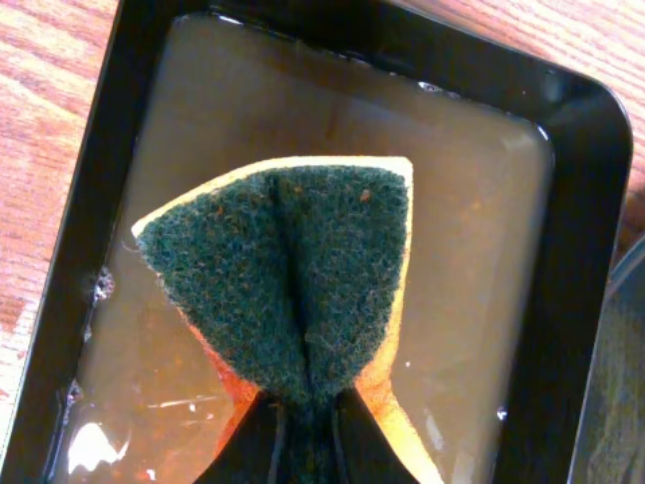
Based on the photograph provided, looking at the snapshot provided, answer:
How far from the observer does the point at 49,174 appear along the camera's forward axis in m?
0.15

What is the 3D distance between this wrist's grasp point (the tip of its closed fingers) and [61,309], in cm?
8.2

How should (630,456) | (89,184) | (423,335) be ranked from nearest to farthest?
(89,184) → (423,335) → (630,456)

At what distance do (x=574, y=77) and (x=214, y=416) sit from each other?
0.18 m

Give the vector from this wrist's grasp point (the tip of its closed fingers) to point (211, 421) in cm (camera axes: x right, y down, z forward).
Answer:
(-3.8, 3.4, 6.9)

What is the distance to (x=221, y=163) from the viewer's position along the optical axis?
16.4 centimetres

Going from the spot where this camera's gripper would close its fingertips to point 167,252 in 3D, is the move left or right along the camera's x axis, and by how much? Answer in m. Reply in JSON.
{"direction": "left", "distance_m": 0.024}

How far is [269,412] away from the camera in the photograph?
2.91 inches

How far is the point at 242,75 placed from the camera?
16.6cm

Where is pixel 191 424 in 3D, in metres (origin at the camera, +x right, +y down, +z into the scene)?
(-0.049, 0.068, 0.162)

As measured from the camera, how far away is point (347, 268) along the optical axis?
8.0 cm

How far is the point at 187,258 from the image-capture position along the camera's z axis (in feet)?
0.26

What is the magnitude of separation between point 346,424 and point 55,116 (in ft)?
0.50

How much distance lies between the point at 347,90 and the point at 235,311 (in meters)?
0.12

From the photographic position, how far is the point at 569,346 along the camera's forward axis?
0.17 meters

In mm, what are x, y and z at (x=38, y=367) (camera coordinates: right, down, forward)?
(-81, 36, 120)

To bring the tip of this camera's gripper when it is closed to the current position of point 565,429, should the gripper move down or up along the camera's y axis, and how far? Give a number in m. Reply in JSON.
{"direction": "down", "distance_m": 0.036}

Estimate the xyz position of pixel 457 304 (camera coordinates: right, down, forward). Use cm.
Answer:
(5.8, 2.7, 18.9)

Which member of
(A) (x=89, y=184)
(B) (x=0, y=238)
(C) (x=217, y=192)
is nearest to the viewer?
(C) (x=217, y=192)

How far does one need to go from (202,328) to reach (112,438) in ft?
0.35

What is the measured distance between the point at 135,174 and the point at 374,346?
0.12 metres

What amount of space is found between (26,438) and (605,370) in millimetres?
235

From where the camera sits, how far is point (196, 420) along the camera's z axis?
162 mm

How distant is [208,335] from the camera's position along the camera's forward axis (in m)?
0.08

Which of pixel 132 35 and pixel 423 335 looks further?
pixel 423 335

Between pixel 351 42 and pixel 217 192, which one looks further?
pixel 351 42

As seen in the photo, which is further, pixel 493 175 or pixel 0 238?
pixel 493 175
